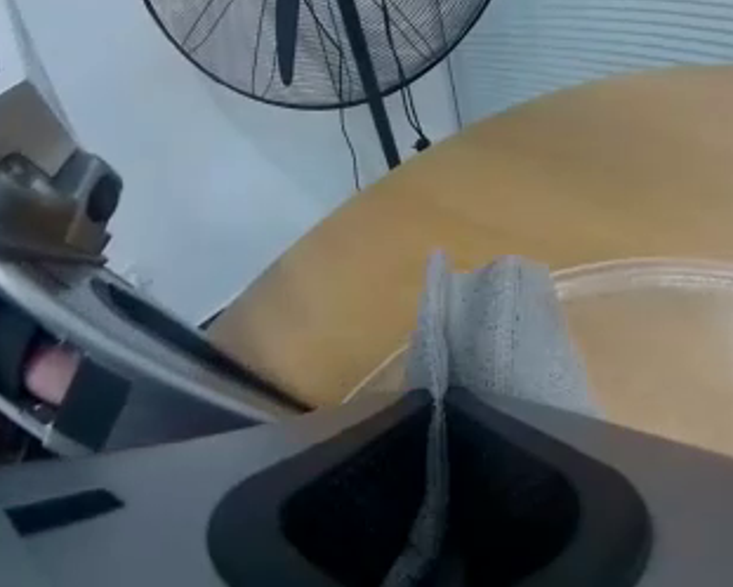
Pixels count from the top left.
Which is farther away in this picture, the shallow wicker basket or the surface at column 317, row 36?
I don't see a shallow wicker basket.
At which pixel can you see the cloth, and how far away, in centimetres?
column 503, row 319, 12.2 cm
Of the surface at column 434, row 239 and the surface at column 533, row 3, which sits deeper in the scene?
the surface at column 533, row 3
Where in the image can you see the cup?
This photo doesn't show any cup.
